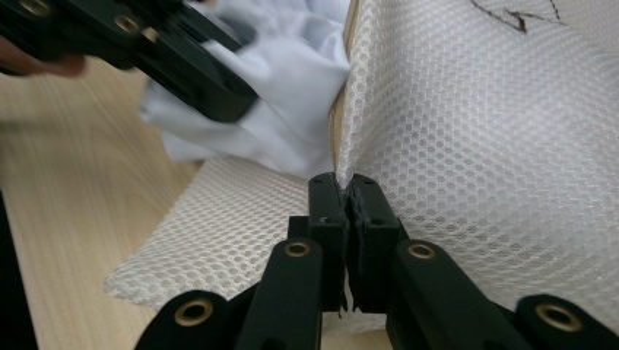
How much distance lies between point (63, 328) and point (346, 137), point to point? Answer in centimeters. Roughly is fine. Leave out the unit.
17
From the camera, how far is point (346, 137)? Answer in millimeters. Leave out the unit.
99
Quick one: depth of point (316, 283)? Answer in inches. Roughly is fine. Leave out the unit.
2
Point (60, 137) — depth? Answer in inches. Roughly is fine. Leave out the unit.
10
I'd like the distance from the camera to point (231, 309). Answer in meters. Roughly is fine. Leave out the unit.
0.06
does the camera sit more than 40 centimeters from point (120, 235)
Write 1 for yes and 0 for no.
0
